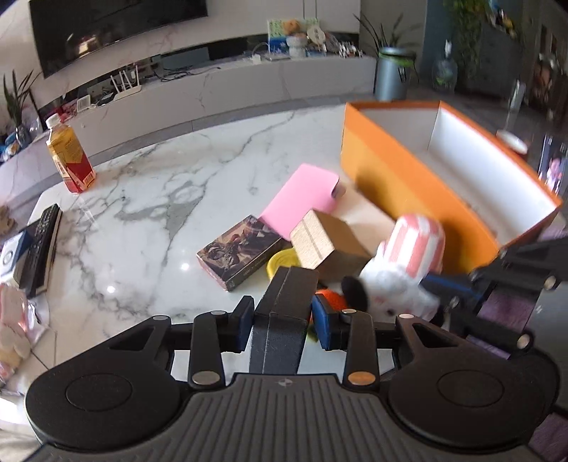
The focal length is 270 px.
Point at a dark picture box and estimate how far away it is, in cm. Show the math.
Pixel: (241, 249)
Endpoints: (210, 274), (268, 227)
Span in the image = sqrt((268 - 210)^2 + (274 - 227)^2) = 75 px
Actual span ≈ 9.0 cm
Depth = focal length * actual span / span in the image = 270 * 9.0 / 75 = 32.4 cm
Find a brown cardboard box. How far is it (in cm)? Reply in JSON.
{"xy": [330, 245], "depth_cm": 24.4}
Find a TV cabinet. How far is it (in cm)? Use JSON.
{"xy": [213, 82], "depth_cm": 144.9}
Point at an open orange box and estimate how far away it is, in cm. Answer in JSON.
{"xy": [408, 185], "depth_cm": 27.6}
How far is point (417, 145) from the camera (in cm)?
45.6
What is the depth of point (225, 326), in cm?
9.7
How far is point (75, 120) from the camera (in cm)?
121.9
